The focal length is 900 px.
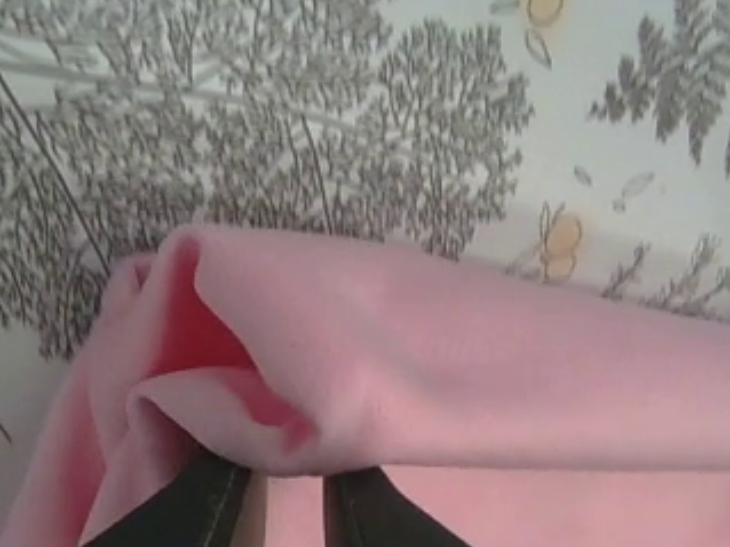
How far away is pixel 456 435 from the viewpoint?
0.475 feet

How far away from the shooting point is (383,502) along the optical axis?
0.102m

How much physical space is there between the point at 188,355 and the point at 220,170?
1.34 inches

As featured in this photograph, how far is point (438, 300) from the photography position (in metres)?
0.154

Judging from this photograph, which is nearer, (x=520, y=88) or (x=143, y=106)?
(x=143, y=106)

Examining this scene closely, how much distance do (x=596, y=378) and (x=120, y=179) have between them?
92mm

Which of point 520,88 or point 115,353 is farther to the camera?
point 520,88

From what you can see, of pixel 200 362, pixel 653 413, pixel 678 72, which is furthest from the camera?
pixel 678 72

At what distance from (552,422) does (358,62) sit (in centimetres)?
7.1

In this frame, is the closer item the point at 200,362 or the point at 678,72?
the point at 200,362

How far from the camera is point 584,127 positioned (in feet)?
0.628

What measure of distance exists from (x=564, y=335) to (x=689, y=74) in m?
0.071

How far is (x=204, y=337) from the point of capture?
135 millimetres

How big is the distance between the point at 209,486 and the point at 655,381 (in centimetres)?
10.4

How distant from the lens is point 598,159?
19.8 centimetres

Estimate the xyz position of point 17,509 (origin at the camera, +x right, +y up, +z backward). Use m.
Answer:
(-0.060, -0.041, -0.148)

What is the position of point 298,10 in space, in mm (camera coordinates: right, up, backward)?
(-11, 42, -147)

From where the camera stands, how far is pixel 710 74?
205mm

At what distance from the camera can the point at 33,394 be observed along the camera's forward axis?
14.9 cm

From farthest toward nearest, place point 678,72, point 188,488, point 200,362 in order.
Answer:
point 678,72 > point 200,362 > point 188,488

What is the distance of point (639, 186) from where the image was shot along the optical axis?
0.209m

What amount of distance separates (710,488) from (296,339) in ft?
0.545

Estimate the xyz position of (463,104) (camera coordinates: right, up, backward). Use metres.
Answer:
(0.018, 0.031, -0.172)
